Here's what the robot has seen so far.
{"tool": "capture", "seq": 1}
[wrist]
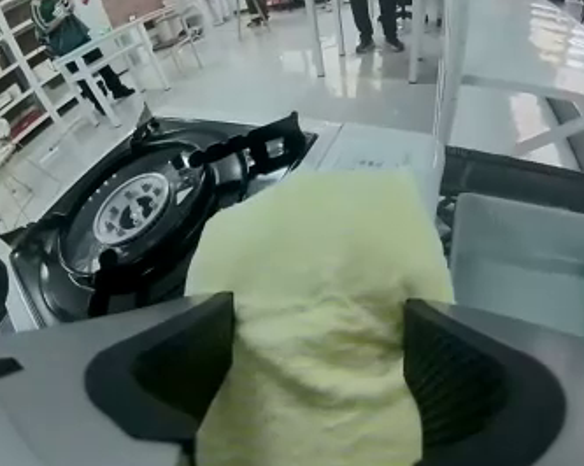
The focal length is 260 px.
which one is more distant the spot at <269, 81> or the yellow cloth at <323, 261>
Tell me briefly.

Farther: the spot at <269, 81>

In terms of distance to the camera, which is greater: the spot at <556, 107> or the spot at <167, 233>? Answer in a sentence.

The spot at <556, 107> is further away.

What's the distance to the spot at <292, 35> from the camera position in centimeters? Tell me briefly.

Depth: 265 cm.

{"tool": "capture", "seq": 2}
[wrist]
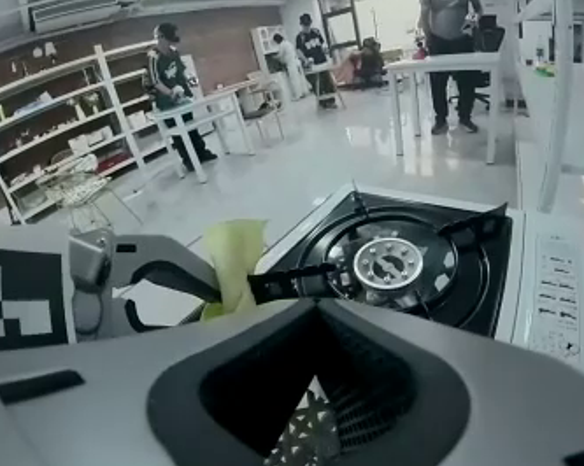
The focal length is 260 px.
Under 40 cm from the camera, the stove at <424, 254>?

Yep.

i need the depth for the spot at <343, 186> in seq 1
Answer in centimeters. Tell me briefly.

Approximately 11 cm.

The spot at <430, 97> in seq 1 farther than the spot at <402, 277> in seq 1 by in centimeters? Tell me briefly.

126 cm more distance.

